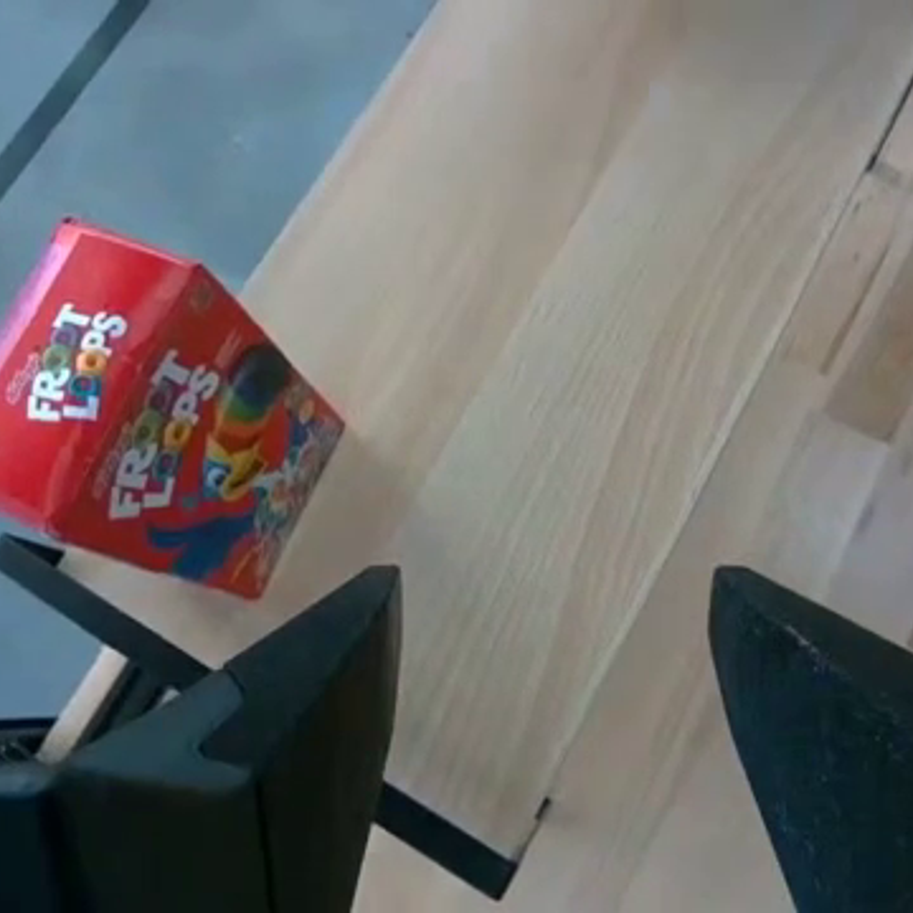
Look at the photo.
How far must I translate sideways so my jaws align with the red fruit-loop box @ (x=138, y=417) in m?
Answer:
Left 0.095 m.
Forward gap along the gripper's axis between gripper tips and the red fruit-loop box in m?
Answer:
0.090 m.
